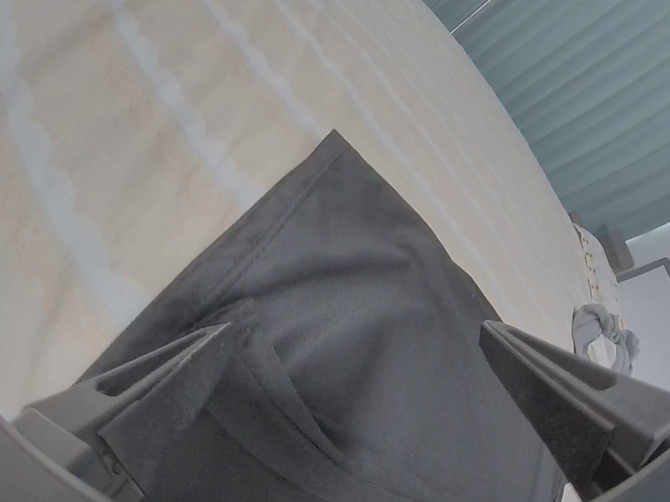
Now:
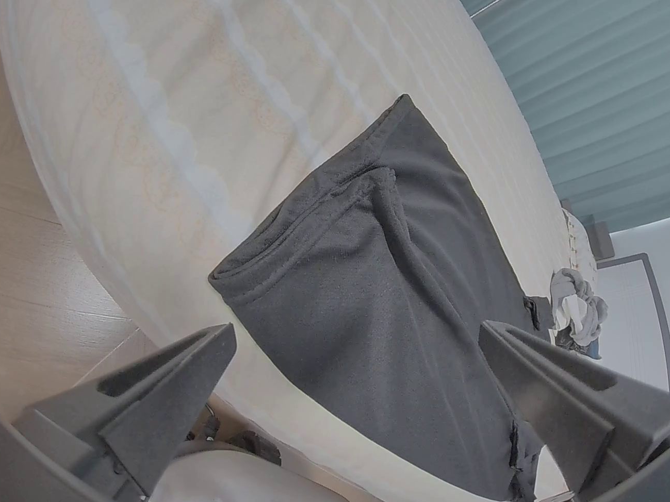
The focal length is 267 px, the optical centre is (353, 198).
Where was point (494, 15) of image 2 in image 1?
[478, 24]
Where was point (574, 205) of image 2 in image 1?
[584, 217]
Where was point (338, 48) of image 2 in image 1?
[201, 87]
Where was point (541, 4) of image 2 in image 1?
[524, 8]
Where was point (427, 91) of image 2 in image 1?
[380, 125]
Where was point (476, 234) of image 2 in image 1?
[461, 331]
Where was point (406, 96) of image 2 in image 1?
[333, 136]
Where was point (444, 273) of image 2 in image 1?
[394, 430]
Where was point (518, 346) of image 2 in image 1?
on the gripper
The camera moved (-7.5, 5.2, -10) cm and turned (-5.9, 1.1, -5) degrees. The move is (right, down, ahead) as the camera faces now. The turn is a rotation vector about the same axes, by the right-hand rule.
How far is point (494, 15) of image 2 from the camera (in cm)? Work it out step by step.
In image 1: (478, 24)
Lens distortion: too large to triangulate
Depth: about 122.3 cm
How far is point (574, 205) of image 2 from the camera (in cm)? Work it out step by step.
In image 1: (584, 217)
Lens distortion: too large to triangulate
Depth: about 155.9 cm
